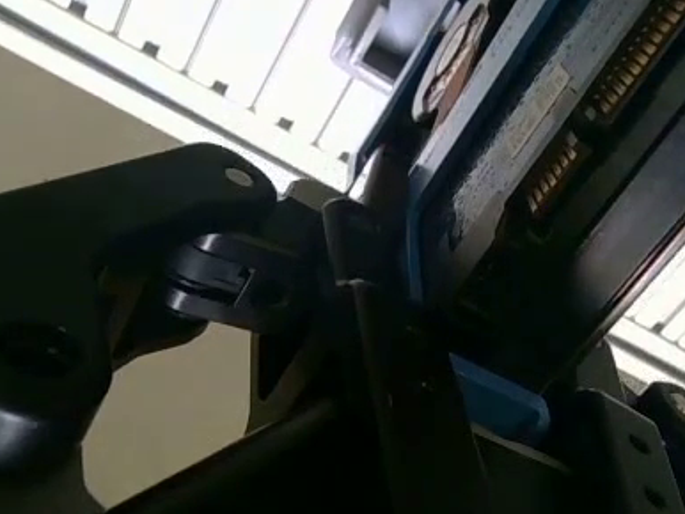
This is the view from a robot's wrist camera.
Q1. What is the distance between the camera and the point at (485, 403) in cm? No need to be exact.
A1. 10 cm

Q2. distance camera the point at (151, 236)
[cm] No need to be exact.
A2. 10 cm

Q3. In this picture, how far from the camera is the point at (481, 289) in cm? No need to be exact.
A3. 11 cm

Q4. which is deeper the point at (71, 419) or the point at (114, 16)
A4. The point at (114, 16)

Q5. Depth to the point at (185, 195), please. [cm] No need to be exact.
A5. 10 cm

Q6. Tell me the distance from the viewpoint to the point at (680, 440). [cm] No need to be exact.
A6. 11 cm

